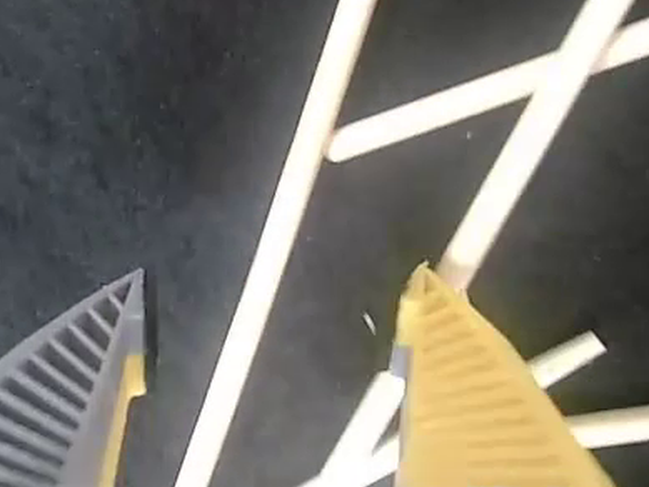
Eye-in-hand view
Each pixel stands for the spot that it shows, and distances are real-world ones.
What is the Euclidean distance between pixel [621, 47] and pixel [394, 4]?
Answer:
About 40 millimetres.
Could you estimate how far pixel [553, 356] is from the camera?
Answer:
About 154 millimetres.
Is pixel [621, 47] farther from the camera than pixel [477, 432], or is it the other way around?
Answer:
Pixel [621, 47].
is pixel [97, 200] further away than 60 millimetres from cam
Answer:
Yes.
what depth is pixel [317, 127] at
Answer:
About 143 millimetres.
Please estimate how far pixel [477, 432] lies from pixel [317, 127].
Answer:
About 67 millimetres.
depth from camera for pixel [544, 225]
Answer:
About 145 millimetres.
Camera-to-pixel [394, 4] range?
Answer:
About 134 millimetres.
